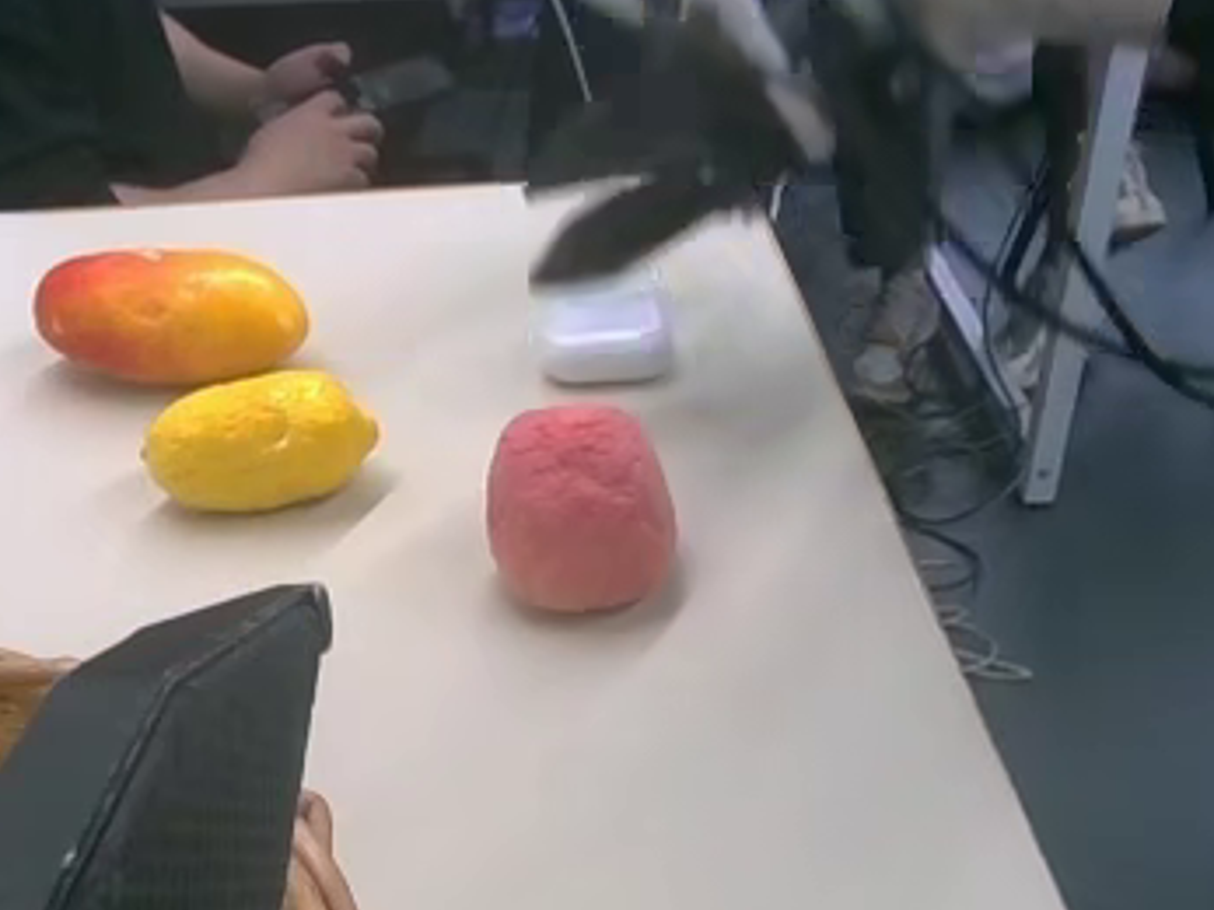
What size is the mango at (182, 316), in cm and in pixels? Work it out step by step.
Physical span ≈ 11.4 cm
Opposite edges: (36, 316), (306, 316)
Apparent span = 306 - 36 = 270 px
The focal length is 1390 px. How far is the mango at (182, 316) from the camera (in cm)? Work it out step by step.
Distance from the camera = focal length * physical span / apparent span = 1390 * 11.4 / 270 = 58.7 cm
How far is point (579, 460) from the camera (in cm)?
42.5
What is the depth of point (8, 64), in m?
0.892
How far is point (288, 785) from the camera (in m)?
0.093
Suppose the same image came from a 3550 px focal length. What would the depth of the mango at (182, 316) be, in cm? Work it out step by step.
Distance from the camera = focal length * physical span / apparent span = 3550 * 11.4 / 270 = 149.9 cm
